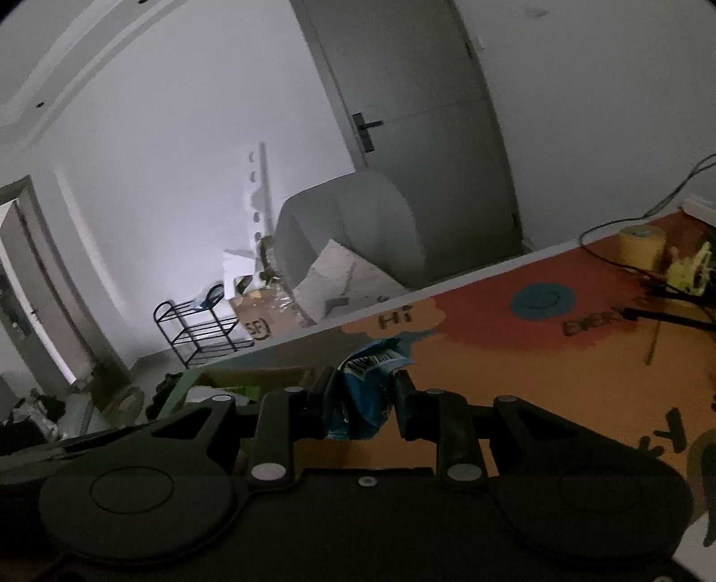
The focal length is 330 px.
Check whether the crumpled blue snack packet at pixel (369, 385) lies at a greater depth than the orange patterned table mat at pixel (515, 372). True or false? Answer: False.
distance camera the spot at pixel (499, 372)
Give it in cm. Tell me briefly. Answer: That's 33.3 centimeters.
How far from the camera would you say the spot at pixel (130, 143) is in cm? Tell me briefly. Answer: Close to 163.3 centimeters.
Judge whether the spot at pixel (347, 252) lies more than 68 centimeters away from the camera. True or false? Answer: True.
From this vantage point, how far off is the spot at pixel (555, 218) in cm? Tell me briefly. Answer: I'd say 140.2 centimeters.
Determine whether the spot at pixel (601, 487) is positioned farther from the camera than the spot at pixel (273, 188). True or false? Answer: False.
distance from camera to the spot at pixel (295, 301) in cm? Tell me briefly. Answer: 103.3 centimeters from the camera.
